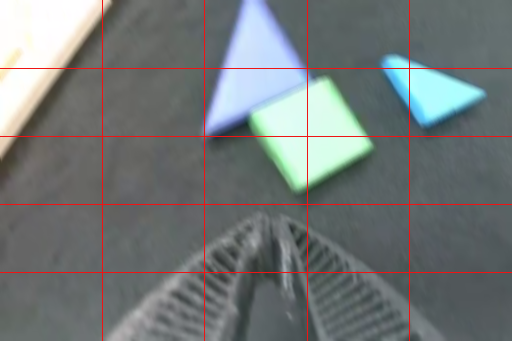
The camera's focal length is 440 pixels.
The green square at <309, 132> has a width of 1.5 in.
